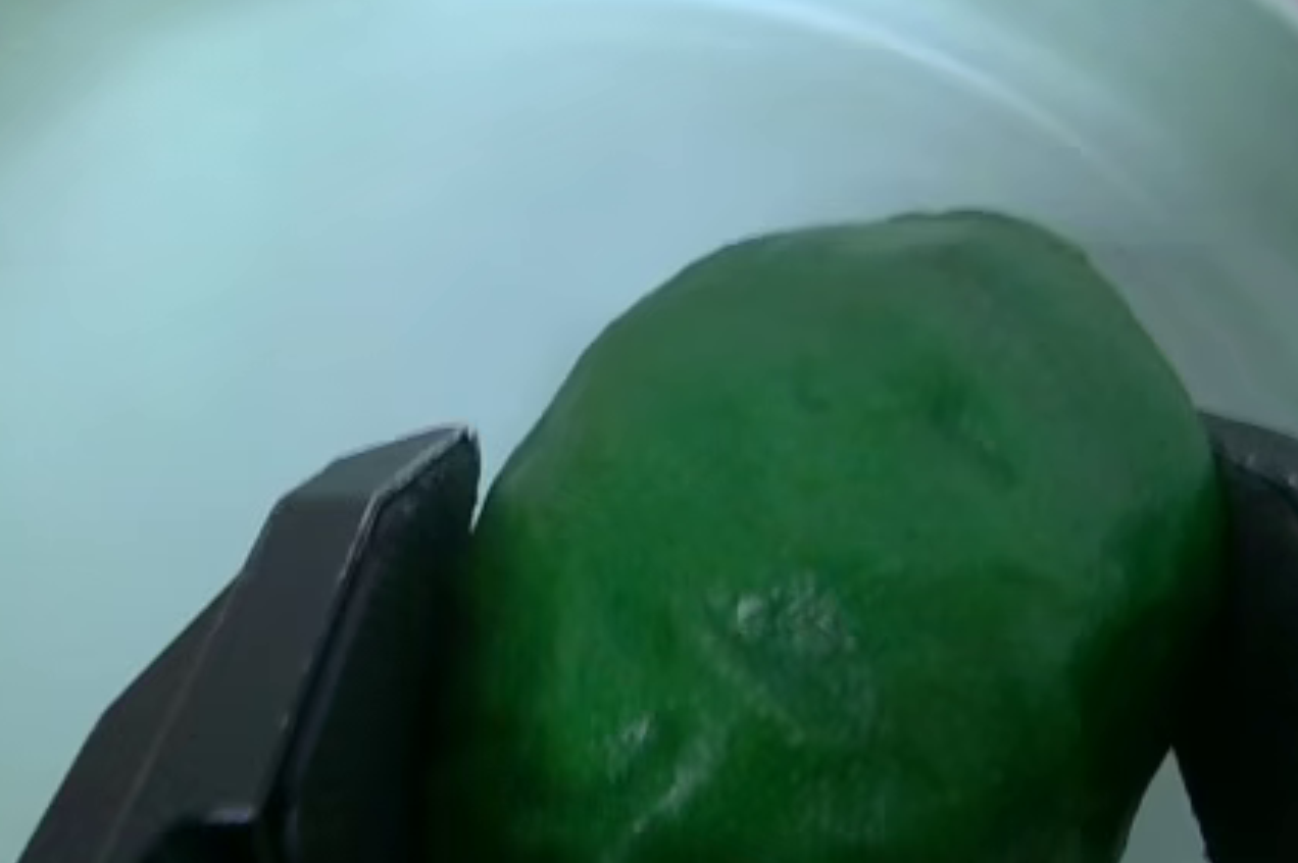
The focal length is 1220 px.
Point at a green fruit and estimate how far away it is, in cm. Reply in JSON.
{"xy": [831, 650], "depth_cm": 6.6}
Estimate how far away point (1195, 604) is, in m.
0.078
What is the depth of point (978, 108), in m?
0.136
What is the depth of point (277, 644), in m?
0.066
